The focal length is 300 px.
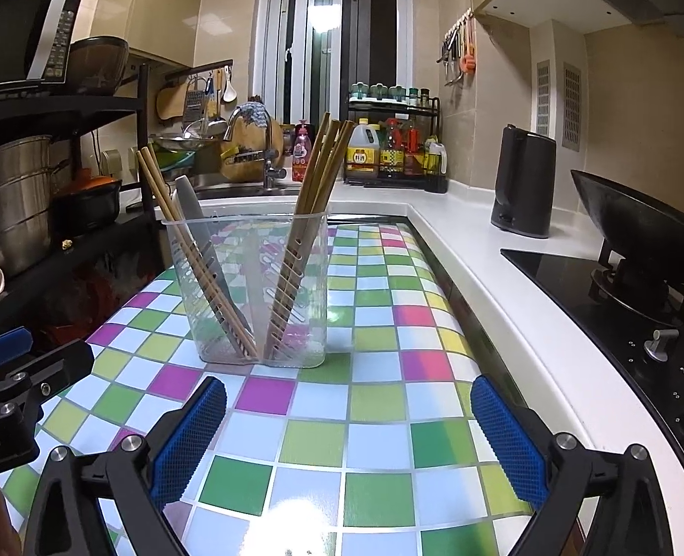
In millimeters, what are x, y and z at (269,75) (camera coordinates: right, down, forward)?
(-365, -1026, 1250)

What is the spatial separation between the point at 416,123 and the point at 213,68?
100.4 cm

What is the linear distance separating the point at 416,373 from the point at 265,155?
1147mm

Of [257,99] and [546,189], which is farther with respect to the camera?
[257,99]

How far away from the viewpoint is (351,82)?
4.087 ft

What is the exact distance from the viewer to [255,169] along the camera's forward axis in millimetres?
1236

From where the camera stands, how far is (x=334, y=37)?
114.5 cm

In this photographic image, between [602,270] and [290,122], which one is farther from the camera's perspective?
[290,122]

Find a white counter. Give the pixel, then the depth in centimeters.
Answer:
(496, 279), 36.6 centimeters

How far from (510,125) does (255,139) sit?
95.2 cm

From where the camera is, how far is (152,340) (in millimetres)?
311

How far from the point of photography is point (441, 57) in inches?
41.27

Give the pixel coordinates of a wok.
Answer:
(644, 229)

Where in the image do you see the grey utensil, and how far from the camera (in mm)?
(190, 205), 236 mm

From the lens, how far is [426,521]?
0.142 metres

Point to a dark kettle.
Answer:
[523, 185]

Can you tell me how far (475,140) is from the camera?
830 millimetres

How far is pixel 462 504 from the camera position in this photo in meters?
0.150

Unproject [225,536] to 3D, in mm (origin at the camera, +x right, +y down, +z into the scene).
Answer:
(-75, 162, 128)

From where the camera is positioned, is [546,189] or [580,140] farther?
[580,140]

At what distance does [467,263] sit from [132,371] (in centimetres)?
44.9
